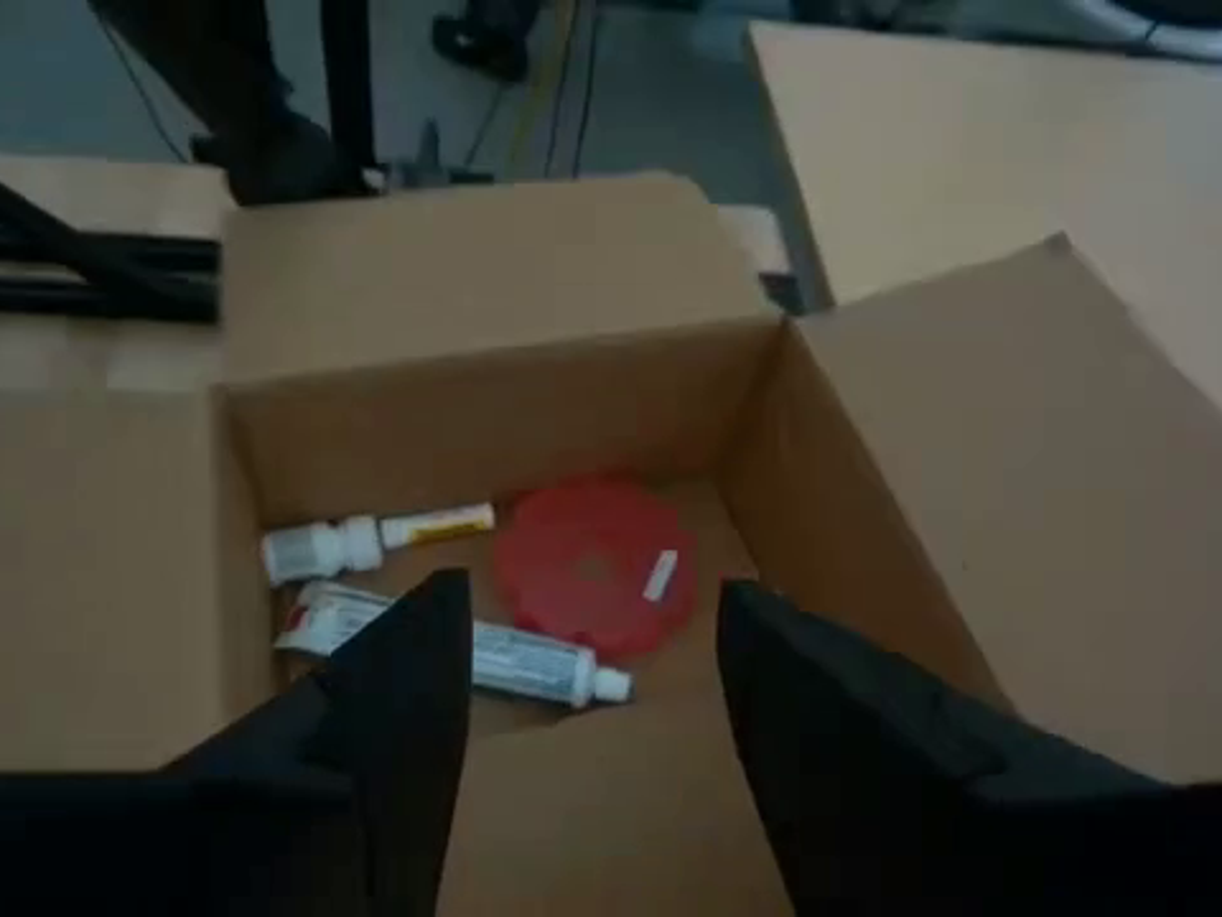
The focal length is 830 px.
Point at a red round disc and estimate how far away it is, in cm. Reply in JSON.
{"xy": [596, 546], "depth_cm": 52.2}
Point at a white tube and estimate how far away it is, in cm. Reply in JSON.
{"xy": [533, 666], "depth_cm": 46.4}
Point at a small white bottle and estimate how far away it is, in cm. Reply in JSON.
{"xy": [306, 551], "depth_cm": 50.1}
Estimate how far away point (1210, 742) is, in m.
0.329
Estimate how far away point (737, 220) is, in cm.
77.0
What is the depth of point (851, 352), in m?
0.448
